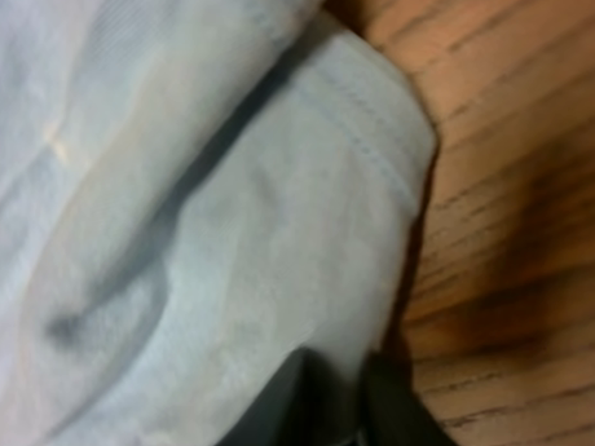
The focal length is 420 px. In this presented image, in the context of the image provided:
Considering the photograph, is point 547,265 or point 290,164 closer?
point 547,265

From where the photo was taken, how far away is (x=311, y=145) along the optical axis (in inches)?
4.41

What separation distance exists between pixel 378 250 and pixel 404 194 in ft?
0.054

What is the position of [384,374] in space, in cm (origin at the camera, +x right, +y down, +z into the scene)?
(1.6, 2.8, 7.7)

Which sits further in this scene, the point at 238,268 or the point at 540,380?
the point at 238,268

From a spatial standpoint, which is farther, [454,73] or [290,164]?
[290,164]

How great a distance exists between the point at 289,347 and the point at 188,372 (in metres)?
0.041

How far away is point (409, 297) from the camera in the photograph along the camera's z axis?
0.107 metres

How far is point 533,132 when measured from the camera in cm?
8.9

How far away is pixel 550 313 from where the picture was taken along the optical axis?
3.65 inches

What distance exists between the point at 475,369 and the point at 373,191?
5.2cm

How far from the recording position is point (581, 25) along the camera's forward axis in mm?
82

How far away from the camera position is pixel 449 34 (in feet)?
0.306

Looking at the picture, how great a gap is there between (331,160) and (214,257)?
0.048m

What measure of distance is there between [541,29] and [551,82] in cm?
1.2

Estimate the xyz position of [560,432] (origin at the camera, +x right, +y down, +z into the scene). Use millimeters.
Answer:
(64, 51, 96)

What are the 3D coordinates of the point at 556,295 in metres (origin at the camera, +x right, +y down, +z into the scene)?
(0.060, 0.017, 0.092)

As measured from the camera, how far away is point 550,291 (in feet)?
0.302

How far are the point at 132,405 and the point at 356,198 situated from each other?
11.3 centimetres

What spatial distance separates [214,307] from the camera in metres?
0.134

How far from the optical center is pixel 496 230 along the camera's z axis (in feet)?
0.312
